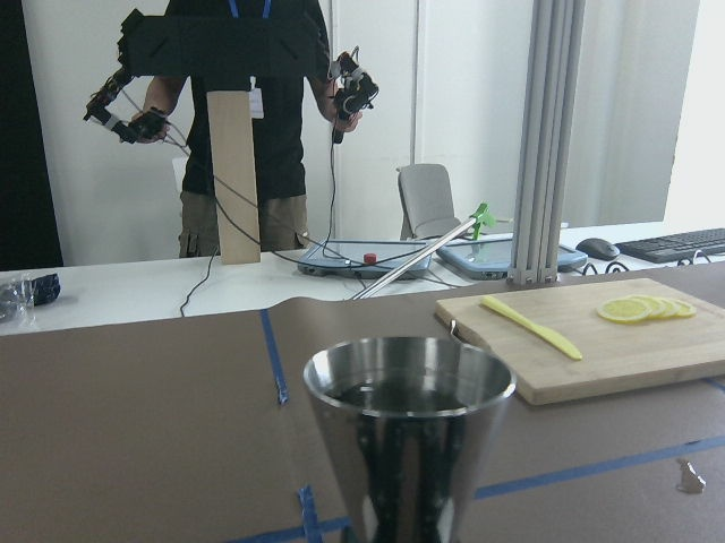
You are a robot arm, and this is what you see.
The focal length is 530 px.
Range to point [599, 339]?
About 0.558 metres.
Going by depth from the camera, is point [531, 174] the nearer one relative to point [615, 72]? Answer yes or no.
Yes.
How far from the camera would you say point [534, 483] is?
About 0.372 metres.
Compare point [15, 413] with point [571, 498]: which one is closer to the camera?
Point [571, 498].
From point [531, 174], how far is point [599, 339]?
About 0.256 metres.
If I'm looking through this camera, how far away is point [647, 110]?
About 2.358 metres.
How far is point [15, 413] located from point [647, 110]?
About 2.614 metres.
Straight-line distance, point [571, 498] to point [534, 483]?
About 0.026 metres.
